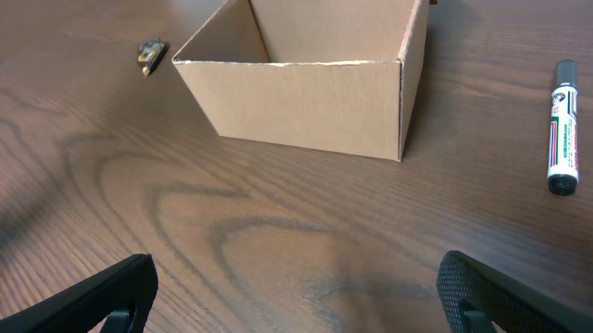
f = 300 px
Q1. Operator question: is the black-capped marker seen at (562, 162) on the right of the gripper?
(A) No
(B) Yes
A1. (B) Yes

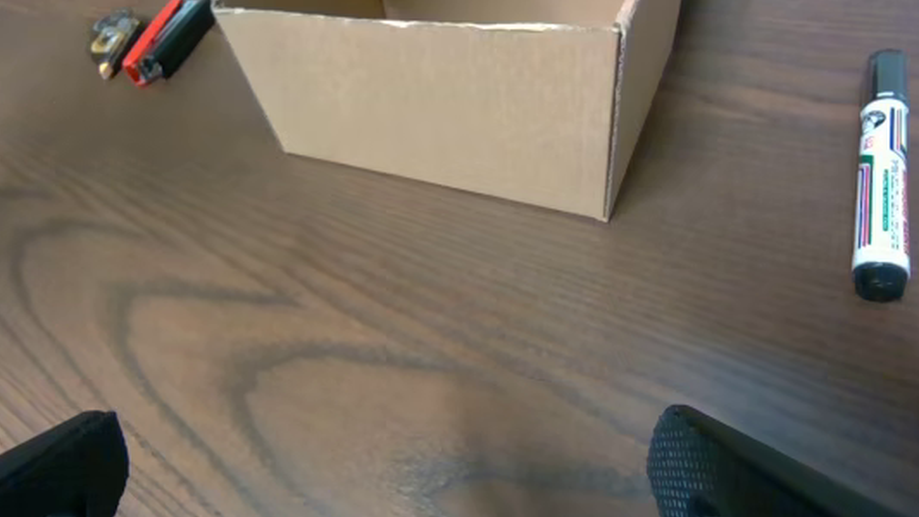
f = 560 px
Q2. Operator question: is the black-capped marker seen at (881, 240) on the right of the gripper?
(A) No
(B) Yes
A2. (B) Yes

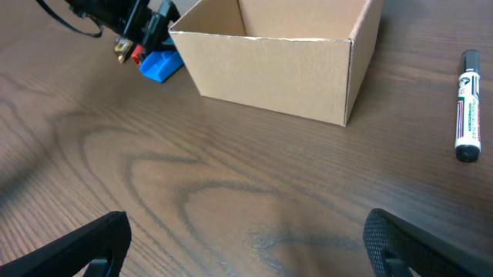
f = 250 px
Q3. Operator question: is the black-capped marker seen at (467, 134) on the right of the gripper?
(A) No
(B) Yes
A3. (B) Yes

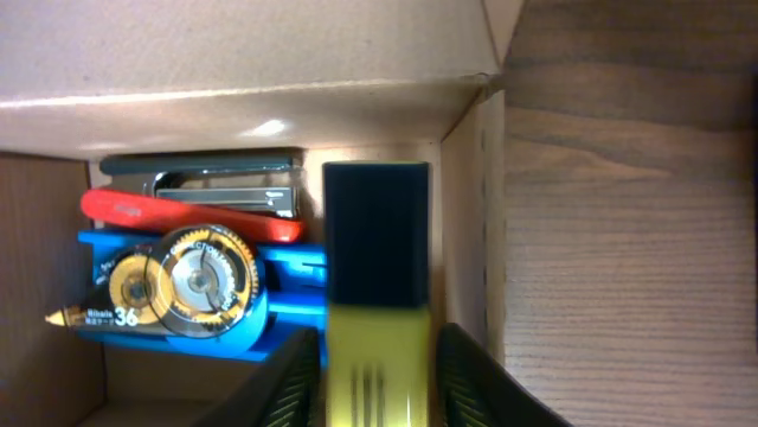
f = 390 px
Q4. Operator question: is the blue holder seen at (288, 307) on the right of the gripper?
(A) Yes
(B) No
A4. (B) No

